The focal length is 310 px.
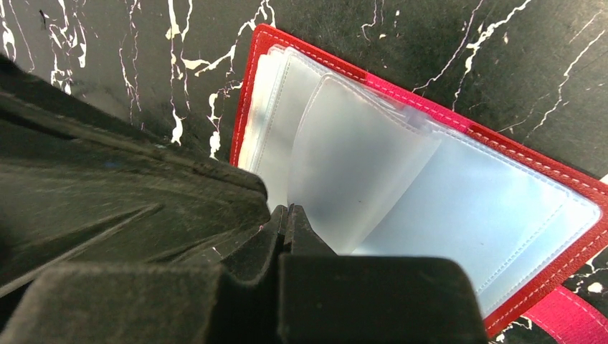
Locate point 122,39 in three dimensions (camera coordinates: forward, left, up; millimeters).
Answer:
(200, 118, 88)

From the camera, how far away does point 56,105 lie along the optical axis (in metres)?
0.08

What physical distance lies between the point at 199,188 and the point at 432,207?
0.295ft

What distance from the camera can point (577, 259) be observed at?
0.11 meters

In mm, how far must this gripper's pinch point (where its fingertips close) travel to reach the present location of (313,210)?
14

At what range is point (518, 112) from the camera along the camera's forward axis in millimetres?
106

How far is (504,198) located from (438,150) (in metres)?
0.03

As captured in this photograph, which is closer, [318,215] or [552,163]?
[552,163]

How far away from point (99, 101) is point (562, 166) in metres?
0.29

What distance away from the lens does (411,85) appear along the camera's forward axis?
0.12 meters

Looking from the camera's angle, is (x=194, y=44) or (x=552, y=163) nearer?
(x=552, y=163)

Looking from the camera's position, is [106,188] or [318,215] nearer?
[106,188]

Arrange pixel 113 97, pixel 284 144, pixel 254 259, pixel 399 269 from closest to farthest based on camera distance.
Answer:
1. pixel 399 269
2. pixel 254 259
3. pixel 284 144
4. pixel 113 97

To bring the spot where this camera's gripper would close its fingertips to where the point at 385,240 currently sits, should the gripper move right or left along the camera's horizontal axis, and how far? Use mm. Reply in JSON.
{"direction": "right", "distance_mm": 45}

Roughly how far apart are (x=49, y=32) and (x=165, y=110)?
13.4 cm

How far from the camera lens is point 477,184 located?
0.12 m

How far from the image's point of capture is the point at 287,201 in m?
0.16

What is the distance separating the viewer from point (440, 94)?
0.12 m

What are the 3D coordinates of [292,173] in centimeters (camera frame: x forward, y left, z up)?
(15.6, 0.6, 0.1)

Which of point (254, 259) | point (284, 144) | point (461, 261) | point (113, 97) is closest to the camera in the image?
point (254, 259)

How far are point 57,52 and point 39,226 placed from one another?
0.792 feet

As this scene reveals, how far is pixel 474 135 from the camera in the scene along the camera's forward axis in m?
0.11

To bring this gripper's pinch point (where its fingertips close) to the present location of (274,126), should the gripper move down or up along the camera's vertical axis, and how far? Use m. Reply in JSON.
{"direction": "up", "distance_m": 0.042}

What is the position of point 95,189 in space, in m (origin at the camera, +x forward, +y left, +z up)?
(0.080, 0.055, -0.004)

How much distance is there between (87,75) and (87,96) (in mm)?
20

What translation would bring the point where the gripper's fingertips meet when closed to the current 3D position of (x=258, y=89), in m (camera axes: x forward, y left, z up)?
(0.007, 0.015, 0.061)

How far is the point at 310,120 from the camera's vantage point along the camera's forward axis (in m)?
0.14
